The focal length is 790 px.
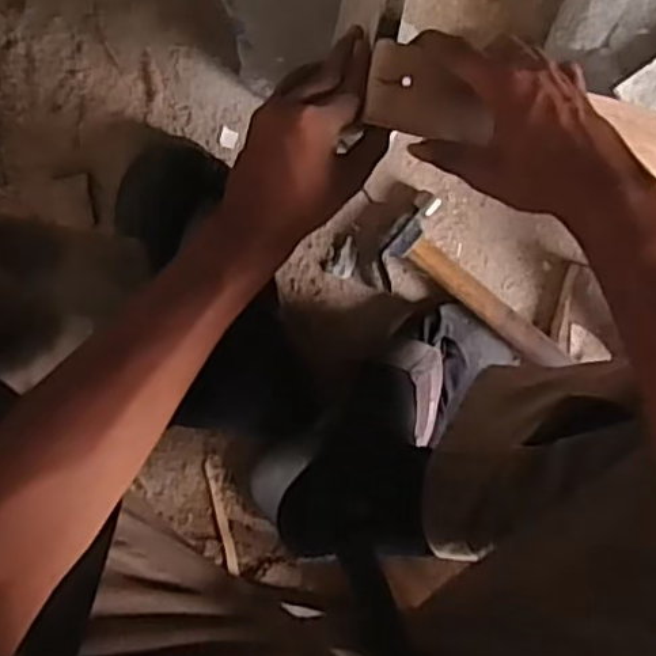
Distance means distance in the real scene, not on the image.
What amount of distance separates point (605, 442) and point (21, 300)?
356 millimetres

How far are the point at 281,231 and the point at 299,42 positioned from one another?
0.789 feet

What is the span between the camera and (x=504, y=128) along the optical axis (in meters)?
0.448

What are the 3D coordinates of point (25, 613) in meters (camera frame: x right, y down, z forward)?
(-0.132, 0.119, 0.359)

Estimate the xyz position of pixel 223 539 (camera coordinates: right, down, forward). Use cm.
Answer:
(-9.6, 18.2, 74.5)

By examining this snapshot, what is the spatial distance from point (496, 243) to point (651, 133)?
241 mm

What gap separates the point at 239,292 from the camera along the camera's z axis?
0.449 m

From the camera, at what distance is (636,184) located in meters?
0.417

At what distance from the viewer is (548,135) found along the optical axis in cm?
43.0

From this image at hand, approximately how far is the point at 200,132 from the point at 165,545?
36.6 centimetres

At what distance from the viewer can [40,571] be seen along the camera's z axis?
363mm

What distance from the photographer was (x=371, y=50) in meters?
0.487

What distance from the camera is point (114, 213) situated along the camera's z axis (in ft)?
2.194

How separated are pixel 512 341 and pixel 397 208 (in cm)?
15.7

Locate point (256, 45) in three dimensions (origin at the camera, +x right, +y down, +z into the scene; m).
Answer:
(-0.060, -0.235, 0.621)

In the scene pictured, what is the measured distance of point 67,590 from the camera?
404 mm

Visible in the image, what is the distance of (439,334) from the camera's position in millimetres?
720
